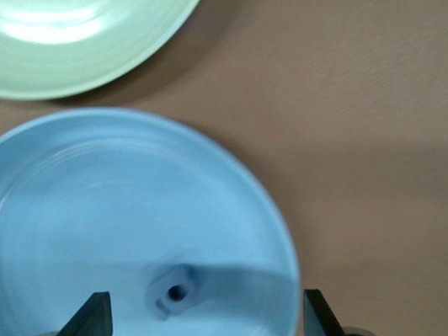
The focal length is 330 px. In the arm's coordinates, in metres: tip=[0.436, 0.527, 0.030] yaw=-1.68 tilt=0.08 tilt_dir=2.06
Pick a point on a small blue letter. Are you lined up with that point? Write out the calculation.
Small blue letter: pixel (171, 290)
Where the gripper would land: (213, 275)
Error right in the picture ≈ -0.024 m
Error up in the picture ≈ -0.009 m
Picture right, in the arm's axes = (cos(yaw), sin(yaw)) = (cos(-1.68), sin(-1.68)) = (-0.109, -0.994)
Picture up, in the arm's axes = (-sin(yaw), cos(yaw)) = (0.994, -0.109)
Move = error right × picture right + error up × picture up = -0.024 × (-0.109, -0.994) + (-0.009) × (0.994, -0.109) = (-0.006, 0.025) m
Target = tip + move = (0.436, 0.527) + (-0.006, 0.025) = (0.430, 0.552) m
Distance to move = √((-0.006)² + 0.025²) = 0.026 m
Lined up (within 0.02 m)? 0.026 ≥ 0.02, so no
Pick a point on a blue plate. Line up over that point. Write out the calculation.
Blue plate: pixel (61, 201)
Where the gripper would land: (213, 275)
Error right in the picture ≈ -0.087 m
Error up in the picture ≈ 0.042 m
Picture right, in the arm's axes = (cos(yaw), sin(yaw)) = (cos(-1.68), sin(-1.68)) = (-0.109, -0.994)
Picture up, in the arm's axes = (-sin(yaw), cos(yaw)) = (0.994, -0.109)
Move = error right × picture right + error up × picture up = -0.087 × (-0.109, -0.994) + 0.042 × (0.994, -0.109) = (0.051, 0.082) m
Target = tip + move = (0.436, 0.527) + (0.051, 0.082) = (0.487, 0.609) m
Distance to move = √(0.051² + 0.082²) = 0.097 m
Lined up to begin with (within 0.02 m)? 0.097 ≥ 0.02, so no
